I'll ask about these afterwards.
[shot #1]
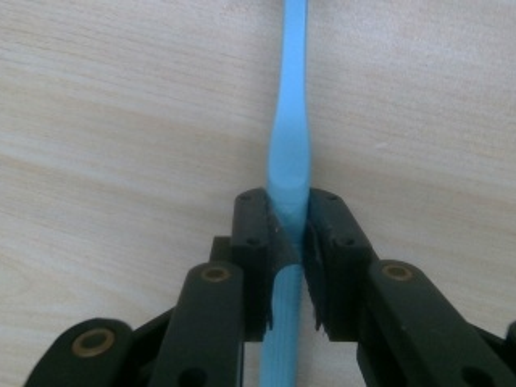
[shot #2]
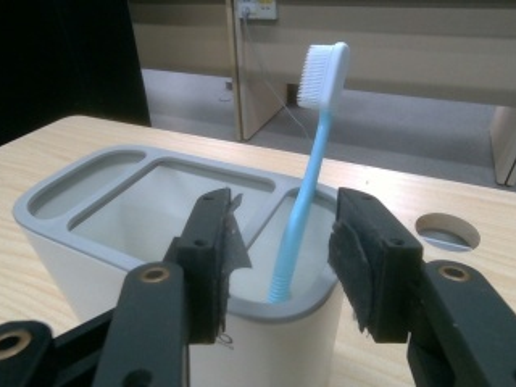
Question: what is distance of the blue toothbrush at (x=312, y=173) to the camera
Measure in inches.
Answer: 5.9 in

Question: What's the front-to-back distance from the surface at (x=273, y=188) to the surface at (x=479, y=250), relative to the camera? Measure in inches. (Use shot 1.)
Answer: 1.3 in

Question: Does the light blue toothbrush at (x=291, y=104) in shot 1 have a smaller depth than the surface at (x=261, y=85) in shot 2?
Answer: yes

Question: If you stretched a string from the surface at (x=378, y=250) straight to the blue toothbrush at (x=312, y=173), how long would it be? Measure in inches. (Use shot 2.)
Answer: 3.1 in

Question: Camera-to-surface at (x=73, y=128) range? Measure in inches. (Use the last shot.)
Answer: 20.1 in

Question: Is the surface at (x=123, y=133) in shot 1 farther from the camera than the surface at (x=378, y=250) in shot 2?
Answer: yes

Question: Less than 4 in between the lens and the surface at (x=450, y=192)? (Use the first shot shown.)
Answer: no

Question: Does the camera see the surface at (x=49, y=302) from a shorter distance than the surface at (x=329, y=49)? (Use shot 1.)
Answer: no

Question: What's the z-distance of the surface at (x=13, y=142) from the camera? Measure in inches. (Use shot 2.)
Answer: 18.7 in

